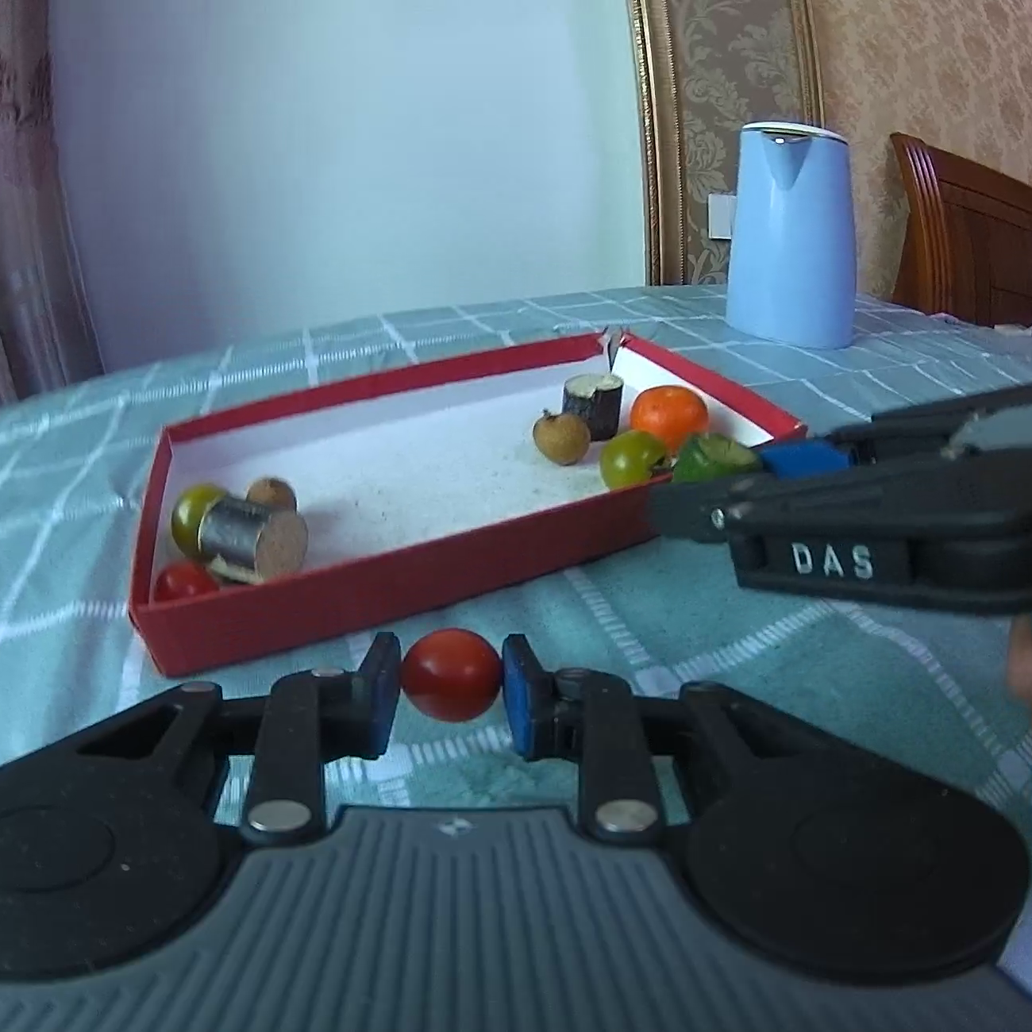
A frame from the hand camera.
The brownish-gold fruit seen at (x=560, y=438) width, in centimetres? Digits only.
3.0

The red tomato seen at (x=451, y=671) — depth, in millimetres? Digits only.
140

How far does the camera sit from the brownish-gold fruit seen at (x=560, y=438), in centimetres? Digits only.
29.9

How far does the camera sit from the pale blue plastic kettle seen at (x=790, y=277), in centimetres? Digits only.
48.3

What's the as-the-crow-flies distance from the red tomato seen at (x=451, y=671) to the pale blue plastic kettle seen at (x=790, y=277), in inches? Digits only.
21.4

